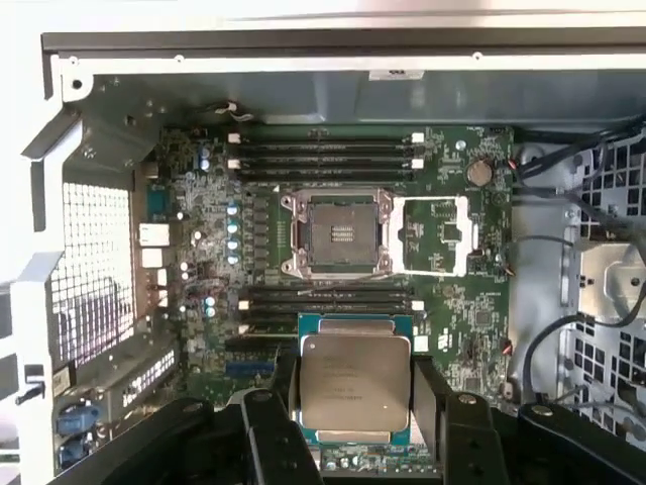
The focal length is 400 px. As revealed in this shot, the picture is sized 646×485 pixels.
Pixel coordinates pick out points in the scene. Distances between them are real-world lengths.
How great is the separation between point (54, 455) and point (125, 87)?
0.20m

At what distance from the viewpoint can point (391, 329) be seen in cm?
15.9

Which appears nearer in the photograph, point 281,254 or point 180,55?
point 180,55

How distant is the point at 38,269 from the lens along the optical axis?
197mm

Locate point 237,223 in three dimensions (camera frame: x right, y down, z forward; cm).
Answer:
(-7.3, -2.0, 33.7)

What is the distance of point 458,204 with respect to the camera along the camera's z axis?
30.4 cm

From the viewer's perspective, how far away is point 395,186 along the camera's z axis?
1.096 feet

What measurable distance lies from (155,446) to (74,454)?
0.20 meters

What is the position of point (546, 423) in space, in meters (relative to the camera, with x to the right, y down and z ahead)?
(0.056, 0.044, 0.099)

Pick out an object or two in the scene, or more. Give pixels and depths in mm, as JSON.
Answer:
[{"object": "cpu", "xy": [353, 382], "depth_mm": 155}]

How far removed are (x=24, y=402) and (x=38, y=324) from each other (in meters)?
0.04

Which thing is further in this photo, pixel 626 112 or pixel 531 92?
pixel 626 112

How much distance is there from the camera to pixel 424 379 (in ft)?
0.44

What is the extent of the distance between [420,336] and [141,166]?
26.9 centimetres

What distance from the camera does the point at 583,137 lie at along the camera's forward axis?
1.121 ft

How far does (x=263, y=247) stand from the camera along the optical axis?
0.34 m

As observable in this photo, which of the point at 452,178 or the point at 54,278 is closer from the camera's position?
the point at 54,278

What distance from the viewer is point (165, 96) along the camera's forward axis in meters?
0.26
